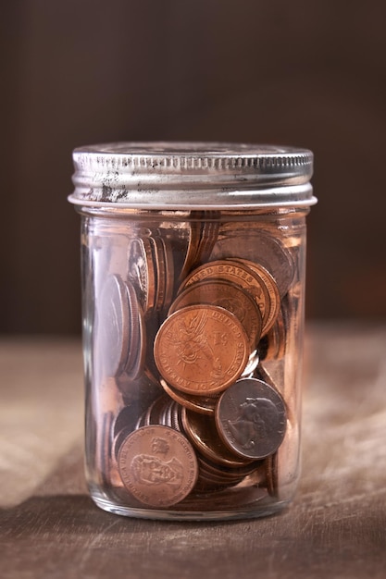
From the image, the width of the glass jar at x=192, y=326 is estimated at 6.2 centimeters.
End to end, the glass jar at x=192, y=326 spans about 10.6 centimeters.
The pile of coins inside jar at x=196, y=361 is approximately 5.1 centimeters in width.
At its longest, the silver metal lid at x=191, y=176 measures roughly 6.7 centimeters.
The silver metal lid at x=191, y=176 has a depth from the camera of 42.3 centimeters.
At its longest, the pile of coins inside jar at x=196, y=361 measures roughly 8.2 centimeters.
